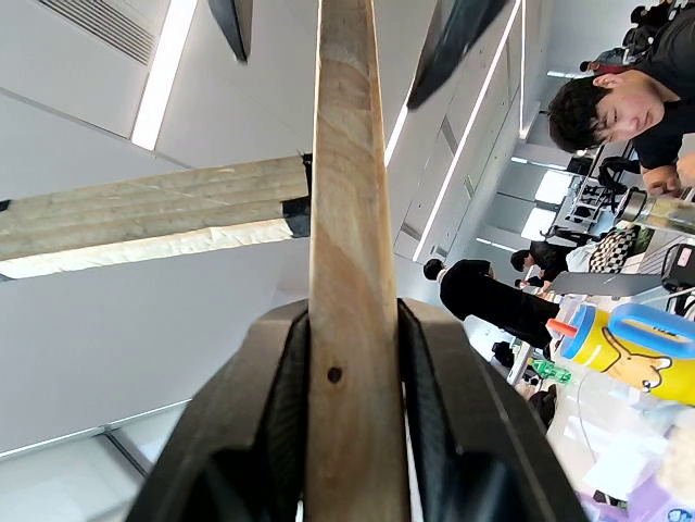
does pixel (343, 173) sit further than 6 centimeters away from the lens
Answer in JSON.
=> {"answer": true}
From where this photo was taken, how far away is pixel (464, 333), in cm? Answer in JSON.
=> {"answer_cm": 7.4}
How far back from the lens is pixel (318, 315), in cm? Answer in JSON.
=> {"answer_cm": 8.5}
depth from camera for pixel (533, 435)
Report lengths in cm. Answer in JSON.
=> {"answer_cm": 5.3}
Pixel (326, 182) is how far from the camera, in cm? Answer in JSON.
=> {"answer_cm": 10.3}
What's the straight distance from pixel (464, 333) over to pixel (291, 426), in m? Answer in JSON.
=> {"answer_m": 0.042}
